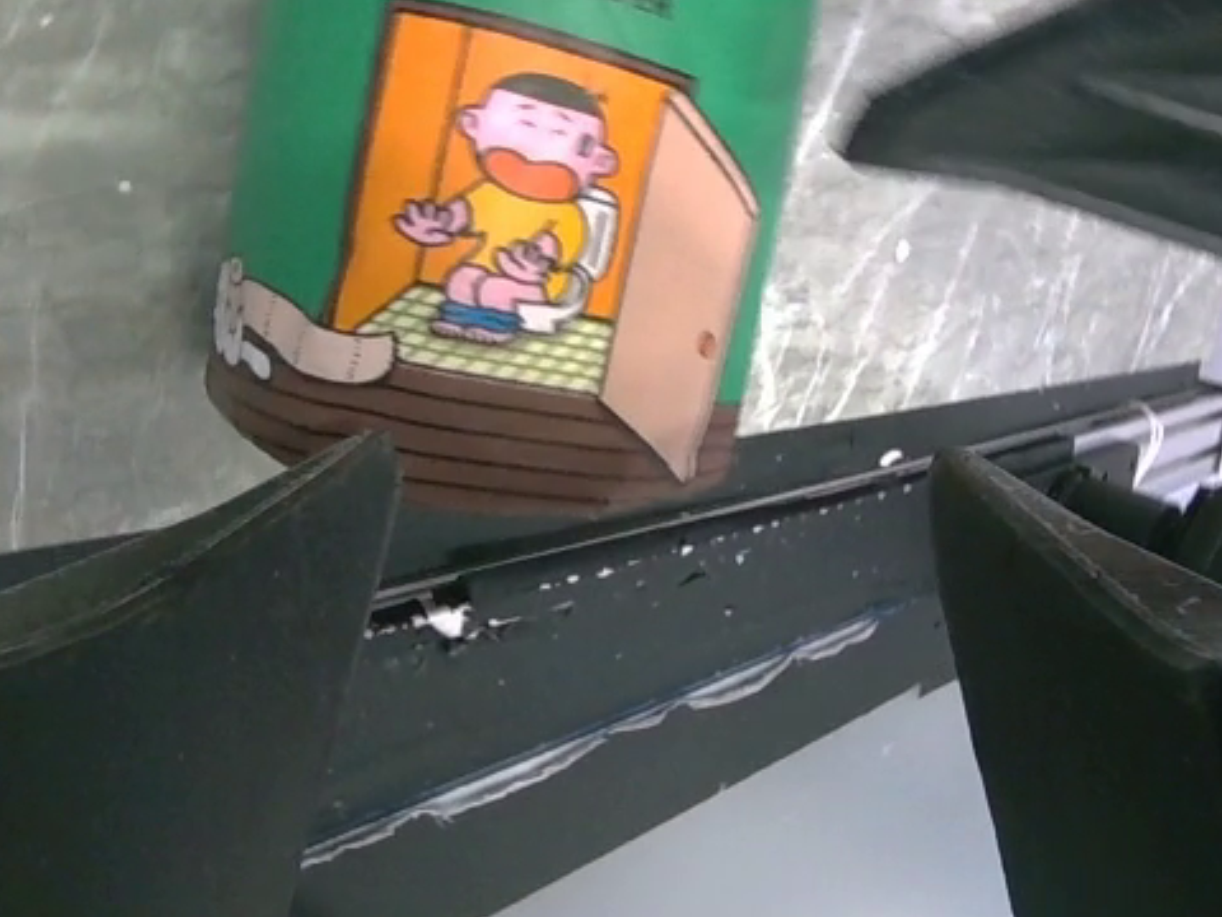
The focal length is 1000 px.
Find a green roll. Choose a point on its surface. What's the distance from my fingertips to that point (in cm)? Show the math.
Where the fingertips would meet: at (657, 458), depth ≈ 14.9 cm
Green roll: at (523, 136), depth ≈ 16.3 cm
Forward = object depth - fingertip depth = 16.3 - 14.9 = 1.4 cm
Right of the fingertips ≈ -2.3 cm
Down from the fingertips ≈ -5.1 cm
Straight-line distance = √(forward² + right² + down²) = √(1.4² + (-2.3)² + (-5.1)²) = 5.8 cm
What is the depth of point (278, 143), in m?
0.171
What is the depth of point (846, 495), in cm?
43.9
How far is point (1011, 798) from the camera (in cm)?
10.9
